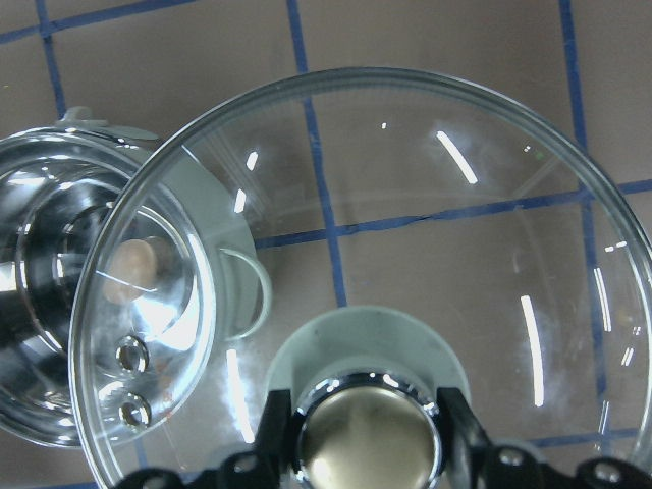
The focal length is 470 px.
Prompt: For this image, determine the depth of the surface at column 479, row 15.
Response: 415 mm

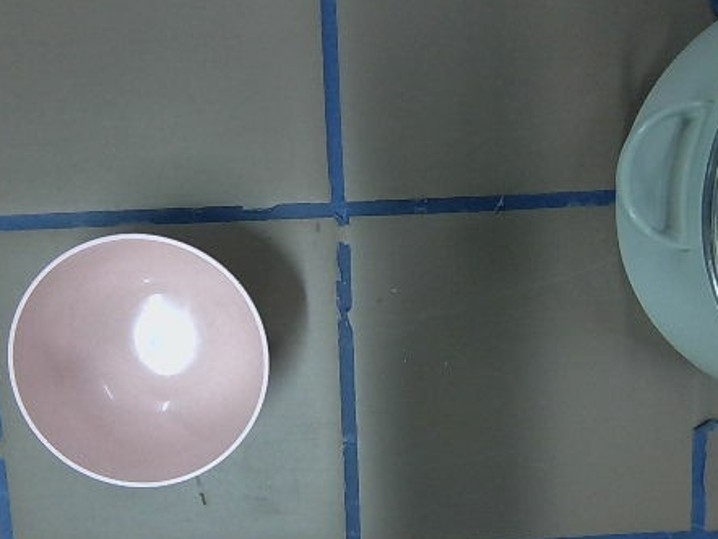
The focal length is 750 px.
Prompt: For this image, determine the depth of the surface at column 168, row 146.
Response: 481 mm

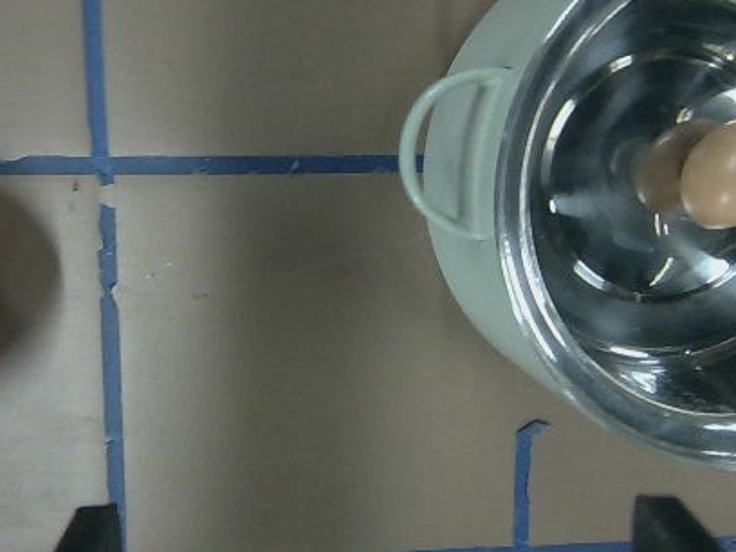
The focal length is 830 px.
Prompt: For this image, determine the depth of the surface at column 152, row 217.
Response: 450 mm

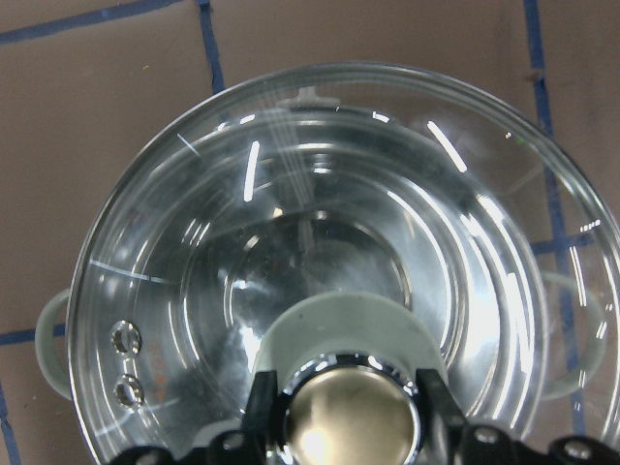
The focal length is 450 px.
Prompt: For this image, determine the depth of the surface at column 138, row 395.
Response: 208 mm

